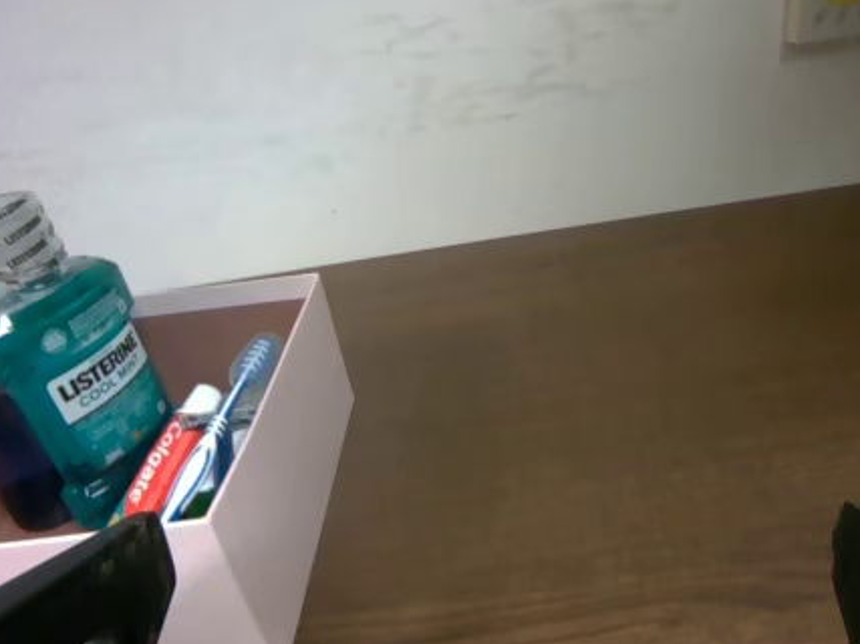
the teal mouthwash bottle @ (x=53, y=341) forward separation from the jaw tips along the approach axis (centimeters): 19.4
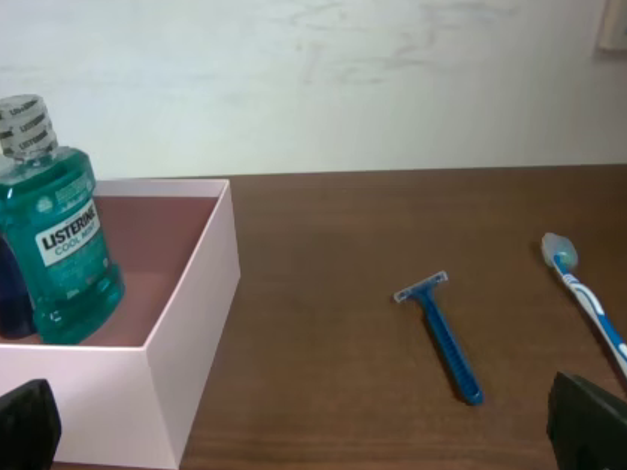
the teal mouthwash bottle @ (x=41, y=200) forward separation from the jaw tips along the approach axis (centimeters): 20.8
